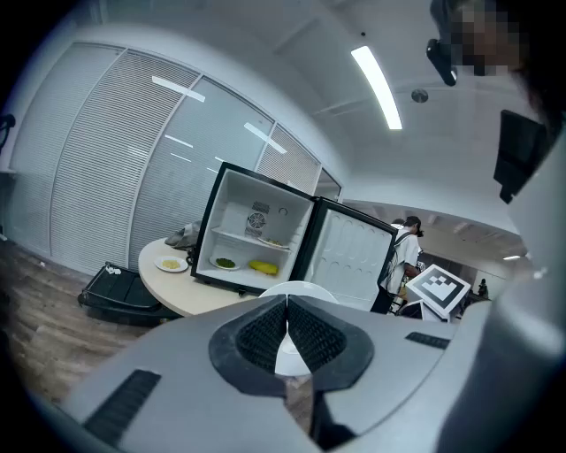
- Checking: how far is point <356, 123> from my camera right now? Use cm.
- Approx. 216.6 cm.
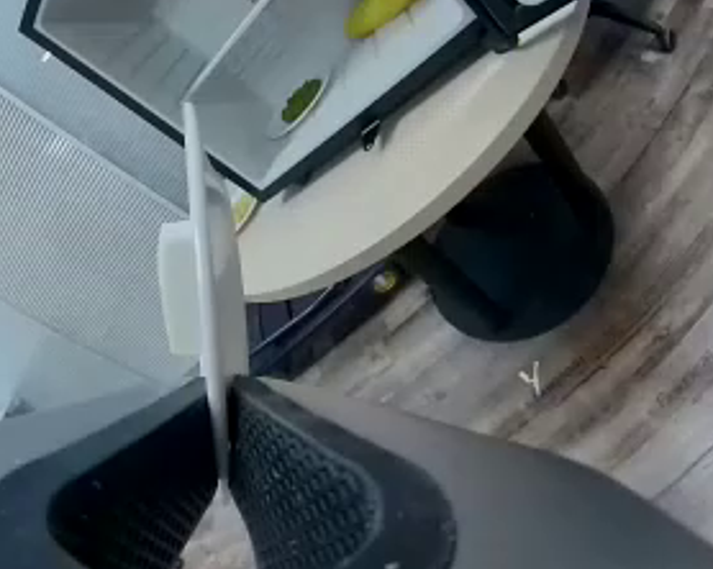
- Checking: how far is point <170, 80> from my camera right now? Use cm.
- Approx. 46.9 cm.
